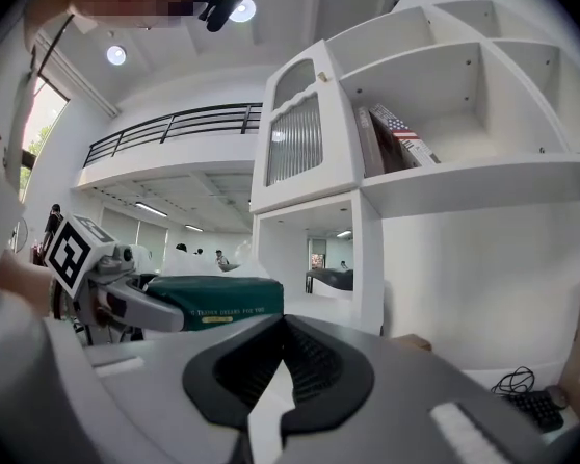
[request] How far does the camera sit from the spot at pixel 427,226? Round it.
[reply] Approx. 76 cm
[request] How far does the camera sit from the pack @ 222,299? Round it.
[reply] Approx. 15 cm
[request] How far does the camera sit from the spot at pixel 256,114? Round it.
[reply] Approx. 221 cm
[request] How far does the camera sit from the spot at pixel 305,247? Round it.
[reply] Approx. 58 cm
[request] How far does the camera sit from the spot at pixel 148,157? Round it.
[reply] Approx. 193 cm
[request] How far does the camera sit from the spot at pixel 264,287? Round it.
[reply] Approx. 17 cm
